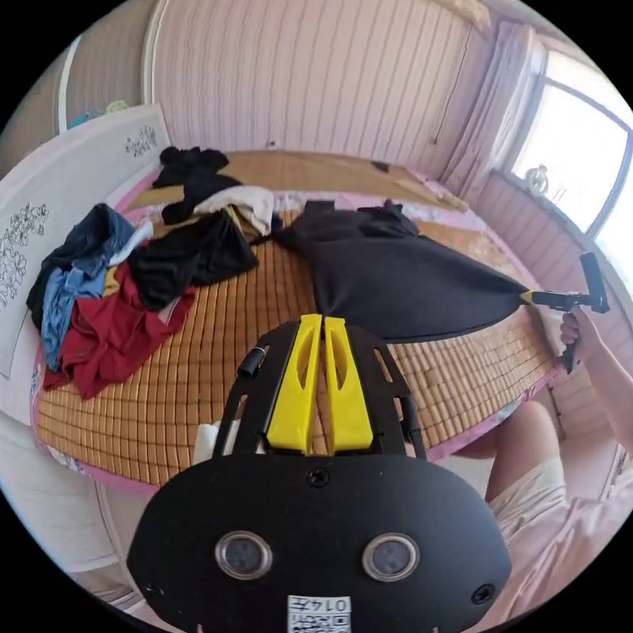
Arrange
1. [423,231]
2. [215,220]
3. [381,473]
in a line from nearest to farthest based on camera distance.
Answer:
[381,473], [215,220], [423,231]

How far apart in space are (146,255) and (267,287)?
0.354 metres

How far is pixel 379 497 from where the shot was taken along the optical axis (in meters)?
0.040

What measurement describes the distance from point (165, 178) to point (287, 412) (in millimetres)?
1394

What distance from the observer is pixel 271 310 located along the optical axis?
456 millimetres

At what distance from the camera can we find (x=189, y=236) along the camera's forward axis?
48.0 cm

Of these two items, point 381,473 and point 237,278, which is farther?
point 237,278

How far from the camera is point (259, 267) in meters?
0.527

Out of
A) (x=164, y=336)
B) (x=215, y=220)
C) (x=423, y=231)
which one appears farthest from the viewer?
(x=423, y=231)

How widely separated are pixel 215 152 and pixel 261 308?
136.2 cm

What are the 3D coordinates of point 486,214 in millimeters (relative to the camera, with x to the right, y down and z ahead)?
(1575, -959, 1380)

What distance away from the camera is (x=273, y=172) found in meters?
1.006

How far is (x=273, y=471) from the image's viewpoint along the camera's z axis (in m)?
0.047

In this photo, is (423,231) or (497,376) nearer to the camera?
(497,376)

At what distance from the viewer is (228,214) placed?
1.570 ft

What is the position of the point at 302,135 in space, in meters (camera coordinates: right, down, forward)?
(-0.128, -1.419, 1.258)

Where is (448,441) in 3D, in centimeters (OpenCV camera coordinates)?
(26.8, 25.9, 32.6)

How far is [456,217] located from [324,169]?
2.889ft

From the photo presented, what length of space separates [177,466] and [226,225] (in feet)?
1.766

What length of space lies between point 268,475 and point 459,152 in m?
2.395

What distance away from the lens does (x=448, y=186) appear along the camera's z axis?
1.544m

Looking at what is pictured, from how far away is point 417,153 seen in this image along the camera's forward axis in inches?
55.51
